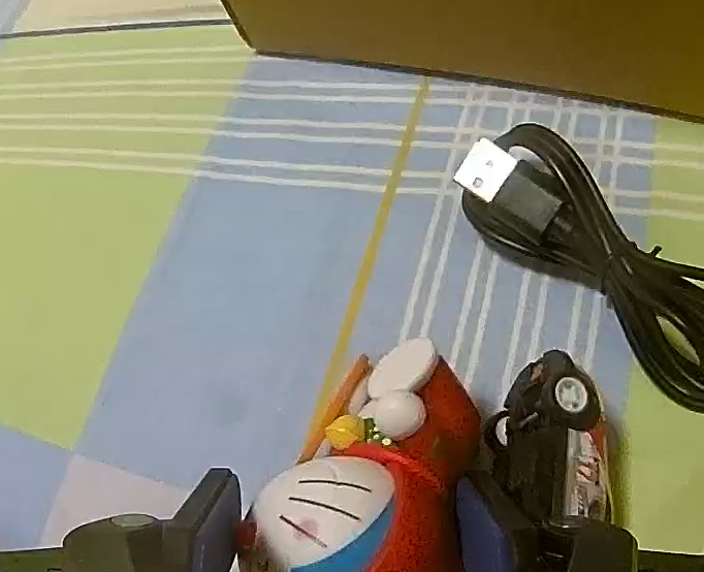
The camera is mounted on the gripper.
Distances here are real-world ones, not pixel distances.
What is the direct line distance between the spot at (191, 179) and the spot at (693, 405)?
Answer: Around 170 millimetres.
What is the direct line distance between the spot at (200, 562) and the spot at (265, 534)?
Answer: Around 21 millimetres.
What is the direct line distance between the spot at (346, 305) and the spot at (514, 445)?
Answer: Around 77 millimetres.
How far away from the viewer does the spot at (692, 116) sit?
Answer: I'd say 211 millimetres.
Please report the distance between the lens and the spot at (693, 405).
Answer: Estimated at 172 millimetres.
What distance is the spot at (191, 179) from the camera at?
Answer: It's 252 millimetres away.
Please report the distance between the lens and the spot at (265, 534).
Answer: Its depth is about 120 millimetres.
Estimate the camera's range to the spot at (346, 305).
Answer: The spot at (346, 305) sits about 213 millimetres away.
